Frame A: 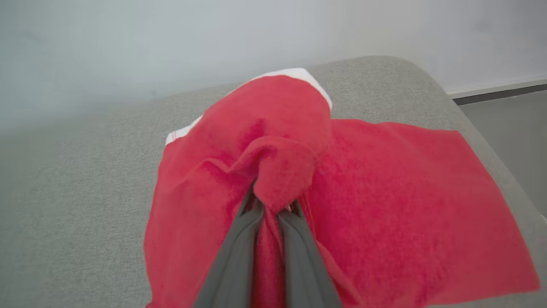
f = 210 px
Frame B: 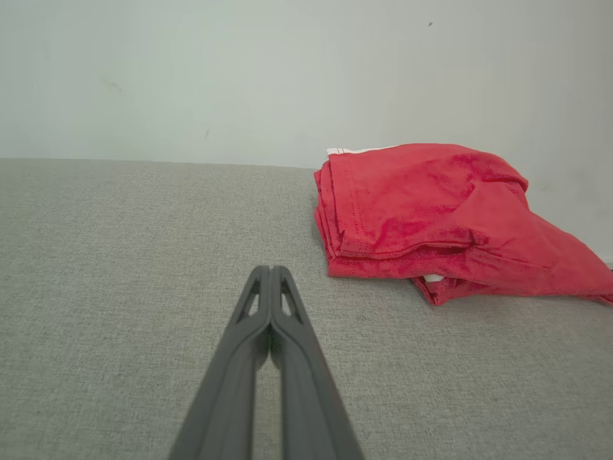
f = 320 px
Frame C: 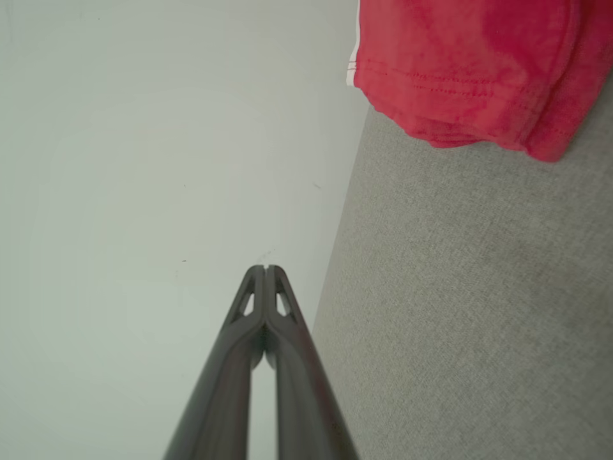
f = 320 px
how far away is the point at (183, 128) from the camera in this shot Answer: 39.9 cm
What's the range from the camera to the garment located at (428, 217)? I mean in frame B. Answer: 22.6 cm
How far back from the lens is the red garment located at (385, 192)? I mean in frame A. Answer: 18.3 cm
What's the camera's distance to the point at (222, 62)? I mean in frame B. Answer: 52.4 cm
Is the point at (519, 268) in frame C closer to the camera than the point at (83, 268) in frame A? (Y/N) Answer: Y
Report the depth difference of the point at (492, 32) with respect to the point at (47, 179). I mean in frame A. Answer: 16.1 cm
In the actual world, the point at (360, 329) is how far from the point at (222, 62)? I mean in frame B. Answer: 50.5 cm
